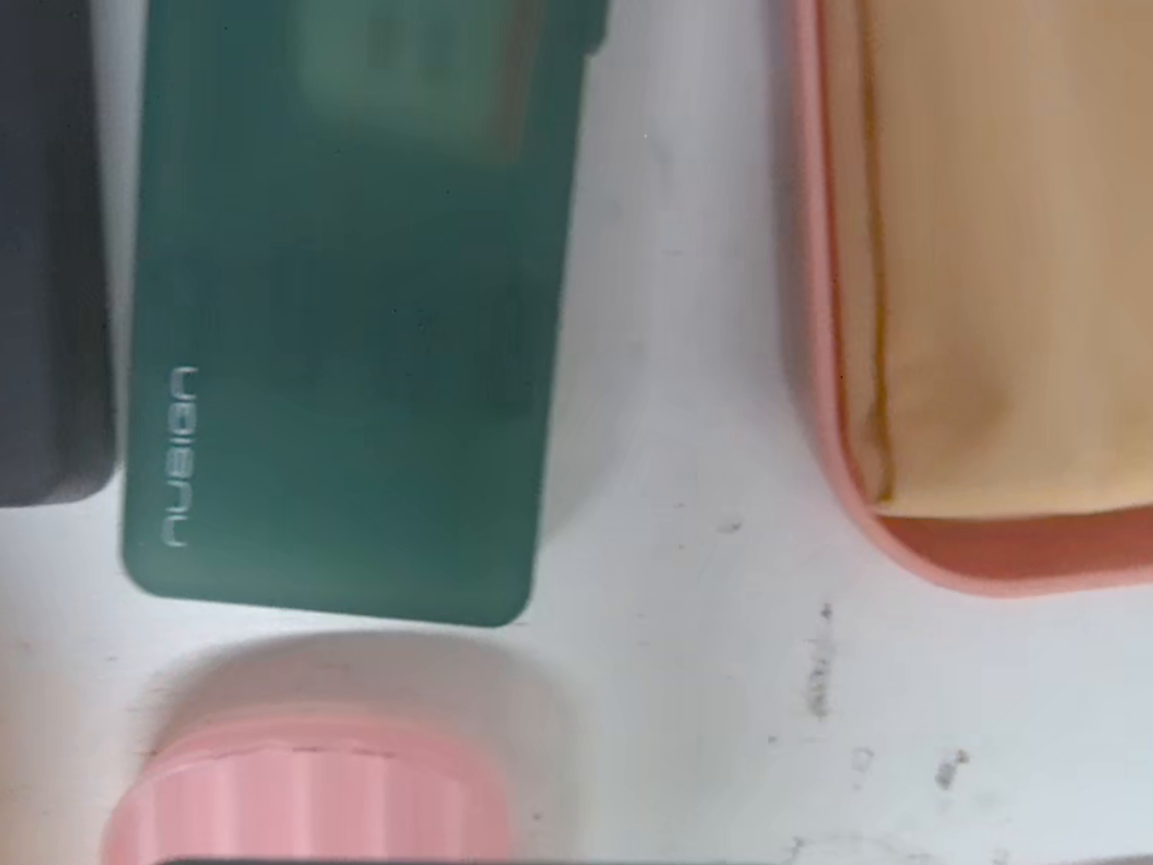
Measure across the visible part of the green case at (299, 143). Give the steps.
Real size ≈ 6.7 cm
Edge pixels: (143, 135), (573, 157)
Size in the image = √((573 - 143)² + (157 - 135)²) = 431 px
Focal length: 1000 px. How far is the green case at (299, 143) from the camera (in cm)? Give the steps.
Distance from the camera = focal length · real size / size in the image = 1000 · 6.7 / 431 = 15.5 cm
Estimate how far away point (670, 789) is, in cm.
19.7
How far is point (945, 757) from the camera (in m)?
0.197
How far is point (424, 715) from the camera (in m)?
0.194
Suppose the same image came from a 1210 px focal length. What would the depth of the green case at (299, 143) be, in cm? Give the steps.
Distance from the camera = focal length · real size / size in the image = 1210 · 6.7 / 431 = 18.8 cm
